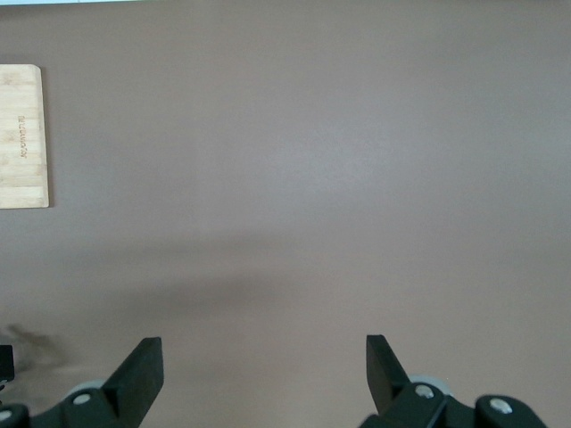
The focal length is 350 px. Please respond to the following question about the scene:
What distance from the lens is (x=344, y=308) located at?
623 millimetres

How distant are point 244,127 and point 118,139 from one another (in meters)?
0.219

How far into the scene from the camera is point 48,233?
60.2 centimetres

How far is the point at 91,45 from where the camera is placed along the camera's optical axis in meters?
0.586

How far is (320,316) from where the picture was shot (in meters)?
0.622

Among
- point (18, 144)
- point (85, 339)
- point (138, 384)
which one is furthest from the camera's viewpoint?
point (85, 339)

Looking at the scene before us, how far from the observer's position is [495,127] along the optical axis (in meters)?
0.609

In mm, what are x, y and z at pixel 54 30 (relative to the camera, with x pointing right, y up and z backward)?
(-397, 315, -583)

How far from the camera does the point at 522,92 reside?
607mm

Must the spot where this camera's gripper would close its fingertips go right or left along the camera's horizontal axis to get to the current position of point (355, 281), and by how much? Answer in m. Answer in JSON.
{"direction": "right", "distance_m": 0.132}

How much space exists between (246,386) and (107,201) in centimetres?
41.5

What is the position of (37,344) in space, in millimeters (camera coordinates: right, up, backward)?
(-450, -232, -613)

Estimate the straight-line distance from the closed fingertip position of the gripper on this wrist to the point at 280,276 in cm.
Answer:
45.6

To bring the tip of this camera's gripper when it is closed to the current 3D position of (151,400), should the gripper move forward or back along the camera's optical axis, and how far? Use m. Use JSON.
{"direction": "back", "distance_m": 0.028}

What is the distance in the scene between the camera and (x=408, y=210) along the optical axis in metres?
0.615

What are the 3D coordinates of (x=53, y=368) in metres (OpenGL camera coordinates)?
(-0.423, -0.277, -0.616)

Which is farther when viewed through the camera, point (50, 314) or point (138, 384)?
point (50, 314)

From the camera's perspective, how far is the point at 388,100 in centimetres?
60.3

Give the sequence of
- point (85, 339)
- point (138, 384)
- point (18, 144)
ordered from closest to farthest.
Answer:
1. point (138, 384)
2. point (18, 144)
3. point (85, 339)

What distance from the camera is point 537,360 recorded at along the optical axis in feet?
2.085

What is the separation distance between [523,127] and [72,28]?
0.805 metres

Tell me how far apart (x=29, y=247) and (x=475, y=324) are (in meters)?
0.812

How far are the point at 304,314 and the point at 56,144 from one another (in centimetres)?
52.7

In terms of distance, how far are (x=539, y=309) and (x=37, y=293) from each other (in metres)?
0.910

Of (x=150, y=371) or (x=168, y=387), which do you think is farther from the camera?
(x=168, y=387)

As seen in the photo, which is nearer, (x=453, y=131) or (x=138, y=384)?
(x=138, y=384)

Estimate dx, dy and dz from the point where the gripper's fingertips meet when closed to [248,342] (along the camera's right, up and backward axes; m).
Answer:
(-0.060, -0.171, -0.458)
